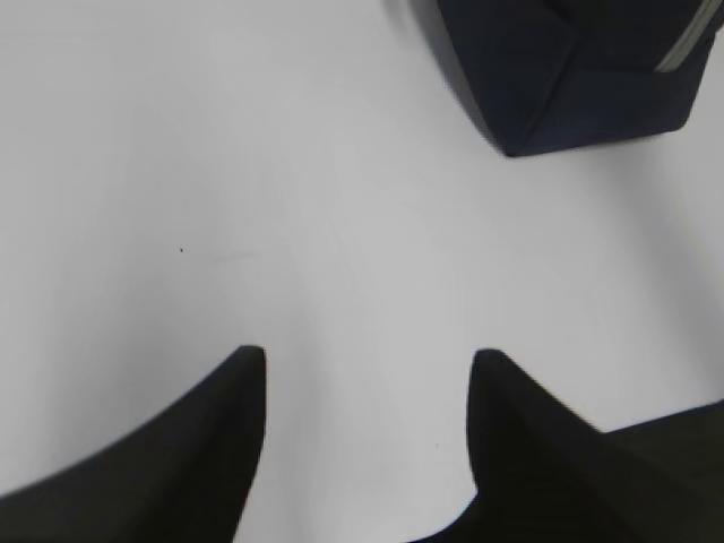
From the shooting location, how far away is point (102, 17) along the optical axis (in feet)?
1.36

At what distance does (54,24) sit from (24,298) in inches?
8.36

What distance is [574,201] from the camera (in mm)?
382

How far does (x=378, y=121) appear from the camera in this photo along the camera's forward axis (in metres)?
0.40

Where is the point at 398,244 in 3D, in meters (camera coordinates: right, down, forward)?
(0.024, -0.005, 0.359)

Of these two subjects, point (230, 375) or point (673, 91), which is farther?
point (673, 91)

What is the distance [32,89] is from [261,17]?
170 millimetres

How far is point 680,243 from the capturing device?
1.228 ft

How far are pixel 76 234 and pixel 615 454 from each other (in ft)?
1.12

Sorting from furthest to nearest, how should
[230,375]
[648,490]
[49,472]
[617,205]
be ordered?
[617,205], [49,472], [230,375], [648,490]

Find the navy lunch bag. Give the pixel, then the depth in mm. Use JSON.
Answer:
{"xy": [567, 79], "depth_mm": 316}

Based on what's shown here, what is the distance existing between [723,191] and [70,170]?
44.3cm

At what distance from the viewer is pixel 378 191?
37.4 centimetres

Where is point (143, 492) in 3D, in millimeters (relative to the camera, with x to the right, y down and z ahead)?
(-25, 27, 63)

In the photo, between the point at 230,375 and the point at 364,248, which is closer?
the point at 230,375

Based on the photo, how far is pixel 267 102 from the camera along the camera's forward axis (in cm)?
39.7

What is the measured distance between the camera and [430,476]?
0.30m

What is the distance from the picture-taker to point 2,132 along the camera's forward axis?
1.213 ft
